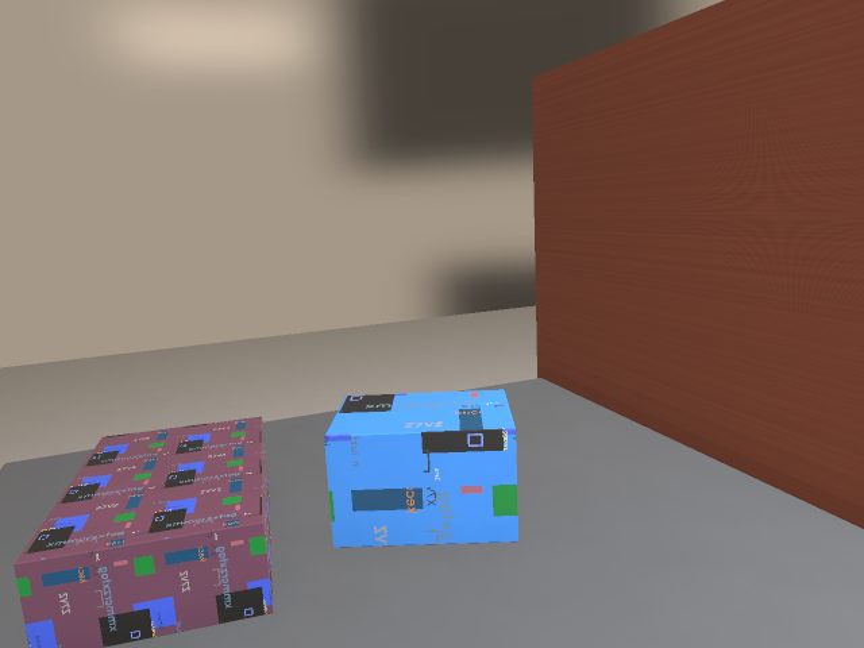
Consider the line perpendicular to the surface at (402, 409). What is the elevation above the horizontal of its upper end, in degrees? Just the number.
90

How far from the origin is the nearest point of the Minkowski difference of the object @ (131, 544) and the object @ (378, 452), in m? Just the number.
0.051

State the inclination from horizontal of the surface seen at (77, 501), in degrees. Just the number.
0

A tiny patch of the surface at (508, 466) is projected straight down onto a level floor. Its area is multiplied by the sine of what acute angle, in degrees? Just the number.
0

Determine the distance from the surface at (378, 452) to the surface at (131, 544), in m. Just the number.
0.188

